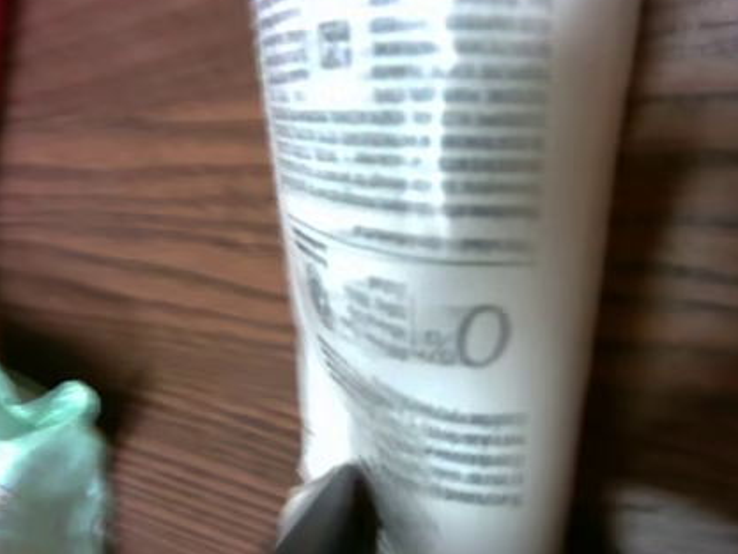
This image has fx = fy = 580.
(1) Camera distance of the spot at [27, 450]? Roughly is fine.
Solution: The depth is 0.15 m.
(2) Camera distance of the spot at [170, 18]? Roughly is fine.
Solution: The depth is 0.13 m.
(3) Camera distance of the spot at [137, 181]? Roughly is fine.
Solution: The depth is 0.15 m.
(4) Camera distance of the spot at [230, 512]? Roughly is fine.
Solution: The depth is 0.16 m.
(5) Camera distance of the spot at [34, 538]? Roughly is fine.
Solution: The depth is 0.17 m.
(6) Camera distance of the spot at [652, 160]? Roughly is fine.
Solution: The depth is 0.08 m.
